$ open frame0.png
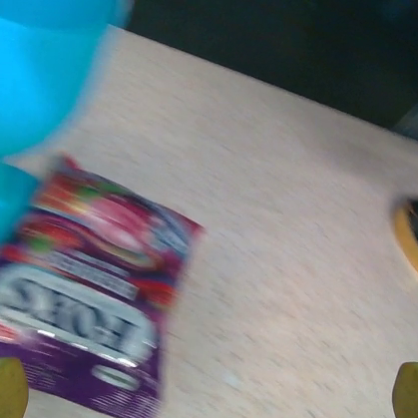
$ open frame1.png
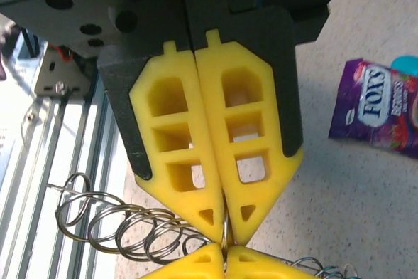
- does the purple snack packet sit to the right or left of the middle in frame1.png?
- Right.
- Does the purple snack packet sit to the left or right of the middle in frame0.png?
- Left.
